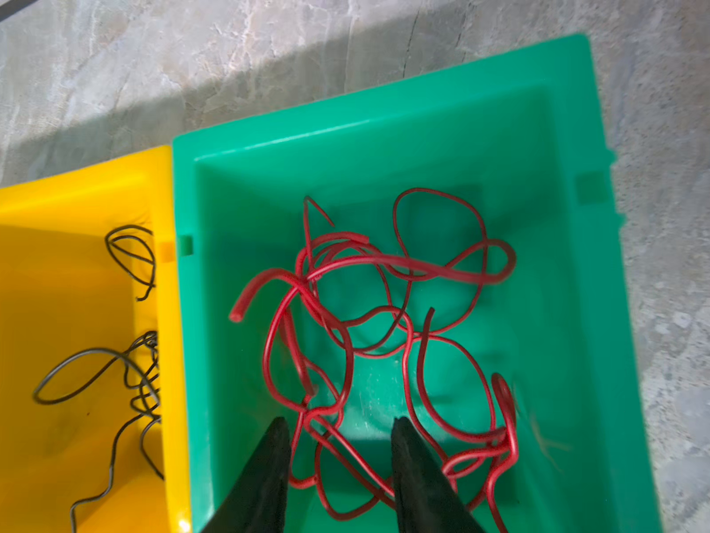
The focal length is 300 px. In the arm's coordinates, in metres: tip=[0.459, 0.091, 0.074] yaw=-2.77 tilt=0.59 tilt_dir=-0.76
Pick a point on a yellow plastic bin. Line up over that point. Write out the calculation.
Yellow plastic bin: at (44, 295)
Going straight down, the gripper lands at: (369, 374)
Offset right in the picture ~ -0.166 m
Offset up in the picture ~ 0.038 m
Picture right, in the arm's axes = (cos(yaw), sin(yaw)) = (cos(-2.77), sin(-2.77)) = (-0.932, -0.363)
Picture up, in the arm's axes = (-sin(yaw), cos(yaw)) = (0.363, -0.932)
Move = offset right * picture right + offset up * picture up = -0.166 * (-0.932, -0.363) + 0.038 * (0.363, -0.932) = (0.169, 0.025) m
Goal = tip + move = (0.459, 0.091) + (0.169, 0.025) = (0.628, 0.116) m
Length of the move = sqrt(0.169**2 + 0.025**2) = 0.171 m
Already lined up (within 0.02 m)? 0.171 >= 0.02, so no
